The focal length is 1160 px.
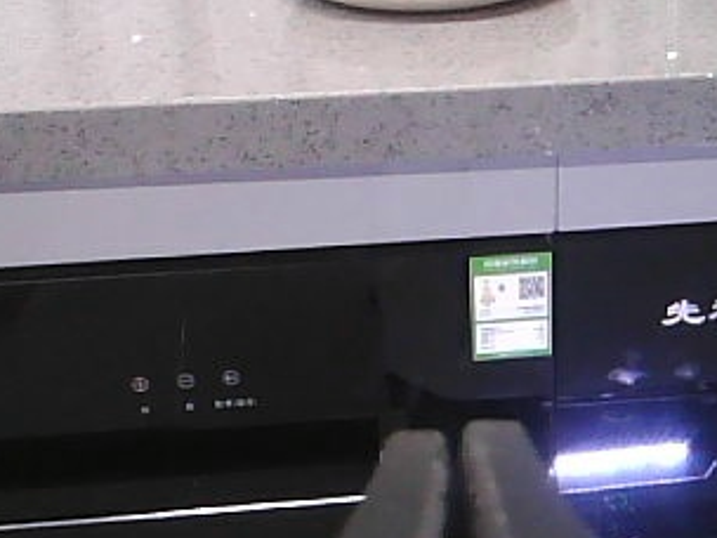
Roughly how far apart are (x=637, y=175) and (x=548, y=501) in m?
0.517

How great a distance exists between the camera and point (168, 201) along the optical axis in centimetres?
59.7

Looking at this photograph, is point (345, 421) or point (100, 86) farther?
point (345, 421)

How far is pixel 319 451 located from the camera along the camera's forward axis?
0.672 meters

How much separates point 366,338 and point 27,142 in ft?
0.662

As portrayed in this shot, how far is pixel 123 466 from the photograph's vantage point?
67.2 cm

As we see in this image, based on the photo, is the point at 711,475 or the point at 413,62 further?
the point at 711,475

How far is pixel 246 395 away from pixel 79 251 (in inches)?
4.78

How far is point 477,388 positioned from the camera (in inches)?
25.80

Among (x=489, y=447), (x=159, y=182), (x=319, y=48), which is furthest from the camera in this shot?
(x=319, y=48)

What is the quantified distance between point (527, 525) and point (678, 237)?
1.787 feet

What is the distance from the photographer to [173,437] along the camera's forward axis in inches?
26.12

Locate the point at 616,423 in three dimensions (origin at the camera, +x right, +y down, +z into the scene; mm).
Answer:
(149, 89, 666)

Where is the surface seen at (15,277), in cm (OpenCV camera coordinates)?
(-17.5, 0.4, 61.6)

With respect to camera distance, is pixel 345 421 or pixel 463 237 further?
pixel 345 421

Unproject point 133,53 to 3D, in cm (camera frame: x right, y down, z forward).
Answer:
(-12.3, -11.9, 64.7)

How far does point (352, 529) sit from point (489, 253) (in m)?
0.529

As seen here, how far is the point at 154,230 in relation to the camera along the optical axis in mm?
604

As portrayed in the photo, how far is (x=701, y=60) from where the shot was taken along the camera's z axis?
0.584 meters

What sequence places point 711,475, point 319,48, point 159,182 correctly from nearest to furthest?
1. point 159,182
2. point 319,48
3. point 711,475

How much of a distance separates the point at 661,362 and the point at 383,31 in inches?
9.64

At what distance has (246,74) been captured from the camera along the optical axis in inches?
23.65

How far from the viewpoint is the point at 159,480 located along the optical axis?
0.673 m
